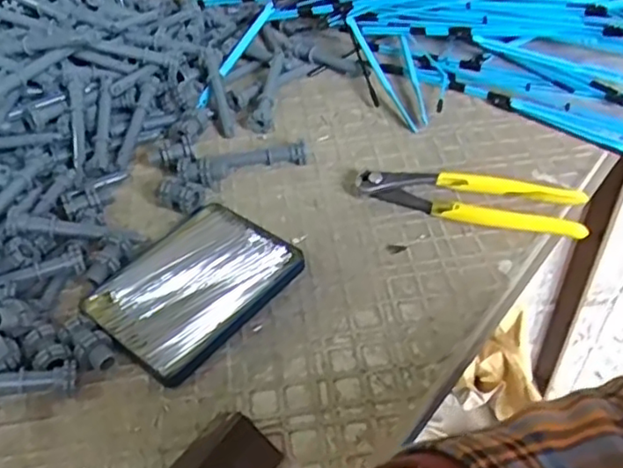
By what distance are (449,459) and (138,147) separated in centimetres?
42.1

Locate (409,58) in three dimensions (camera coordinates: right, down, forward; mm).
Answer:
(91, -162, 602)

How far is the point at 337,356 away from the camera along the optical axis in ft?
1.327

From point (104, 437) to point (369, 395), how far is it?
15.5 centimetres

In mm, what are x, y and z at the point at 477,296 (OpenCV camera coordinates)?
(110, 41, 432)

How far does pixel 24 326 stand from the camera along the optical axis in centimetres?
40.5

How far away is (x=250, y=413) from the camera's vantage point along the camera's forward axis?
15.00 inches

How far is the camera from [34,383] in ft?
1.241

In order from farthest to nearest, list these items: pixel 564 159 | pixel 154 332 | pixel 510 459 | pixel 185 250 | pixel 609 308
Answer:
pixel 609 308, pixel 564 159, pixel 185 250, pixel 154 332, pixel 510 459

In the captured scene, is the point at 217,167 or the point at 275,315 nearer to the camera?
the point at 275,315

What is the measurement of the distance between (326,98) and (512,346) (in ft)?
1.615

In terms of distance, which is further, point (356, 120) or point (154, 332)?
point (356, 120)

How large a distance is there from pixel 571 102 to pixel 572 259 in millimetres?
395

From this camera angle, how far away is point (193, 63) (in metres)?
0.615

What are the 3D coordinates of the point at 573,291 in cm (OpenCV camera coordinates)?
(37.5, 8.3, 93.5)

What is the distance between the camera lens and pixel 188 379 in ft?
1.305

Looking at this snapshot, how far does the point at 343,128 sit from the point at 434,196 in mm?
115

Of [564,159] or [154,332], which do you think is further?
[564,159]

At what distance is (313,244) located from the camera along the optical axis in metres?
0.473

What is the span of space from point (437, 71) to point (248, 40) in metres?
0.182

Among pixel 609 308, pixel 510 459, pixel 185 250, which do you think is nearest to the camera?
pixel 510 459

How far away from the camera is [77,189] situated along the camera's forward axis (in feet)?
1.636

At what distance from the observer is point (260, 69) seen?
2.091 feet
